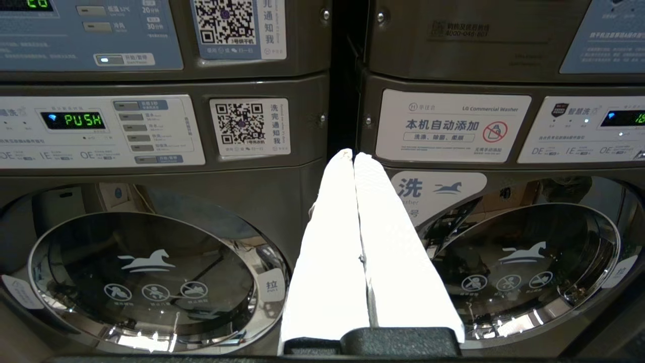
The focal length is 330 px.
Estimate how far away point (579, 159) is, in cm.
48.2
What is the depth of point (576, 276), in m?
0.70
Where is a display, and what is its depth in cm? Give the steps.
Pixel: (59, 120)
Edges: (44, 121), (102, 120)
Apparent size = √((102 − 44)² + (121 − 120)²) = 58 px
Real size ≈ 7.0 cm
Distance = focal length × real size ÷ apparent size = 330 × 7.0 ÷ 58 = 39.8 cm
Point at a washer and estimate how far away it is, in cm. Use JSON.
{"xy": [157, 198], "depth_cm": 51.0}
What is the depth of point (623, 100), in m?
0.43
